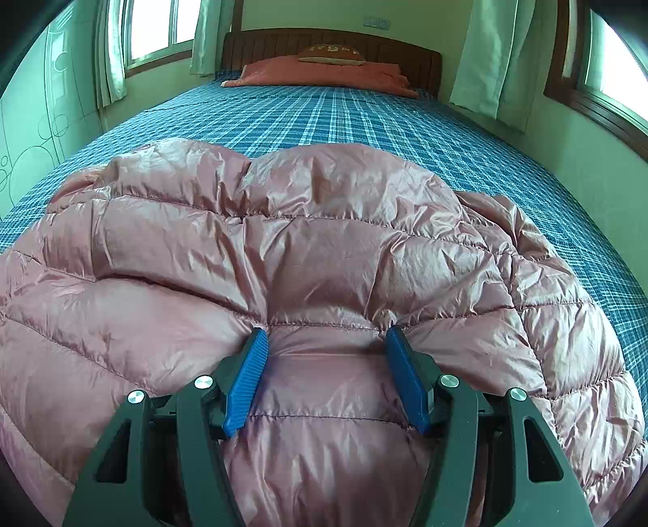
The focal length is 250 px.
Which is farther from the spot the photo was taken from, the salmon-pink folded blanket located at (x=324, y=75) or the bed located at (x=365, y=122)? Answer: The salmon-pink folded blanket.
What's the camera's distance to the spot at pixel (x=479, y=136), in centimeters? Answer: 58.6 cm.
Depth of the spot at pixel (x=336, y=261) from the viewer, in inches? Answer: 4.9 in.
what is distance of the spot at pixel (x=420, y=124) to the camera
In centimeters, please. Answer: 47.6 cm.
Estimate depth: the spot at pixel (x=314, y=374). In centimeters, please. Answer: 10.0 cm.
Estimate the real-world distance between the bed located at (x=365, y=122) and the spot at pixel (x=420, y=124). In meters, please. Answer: 0.172 m.
